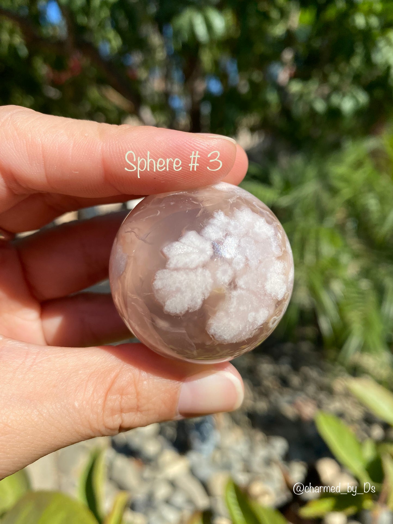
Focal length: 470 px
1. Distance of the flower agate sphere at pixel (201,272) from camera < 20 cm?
Yes
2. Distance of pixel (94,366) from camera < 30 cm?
Yes
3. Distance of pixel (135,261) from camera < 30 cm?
Yes
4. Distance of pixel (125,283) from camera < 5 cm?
No
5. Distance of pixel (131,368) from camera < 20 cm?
Yes
